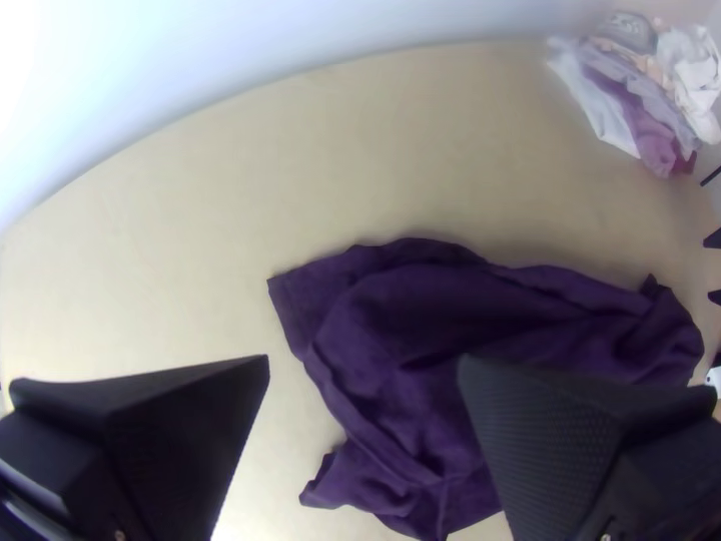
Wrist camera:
> Is it the case that point x=583, y=121 is closer to the camera than point x=311, y=216? (yes/no)
No.
> the camera and point x=358, y=51 less than 16 inches apart? (yes/no)
No.
> How far into the scene is point x=502, y=135, counting from the camera (inches)?
15.7
> Camera-to-point x=379, y=126 range (inches)?
15.5
> Depth reading at point x=101, y=238 (inches)?
13.0
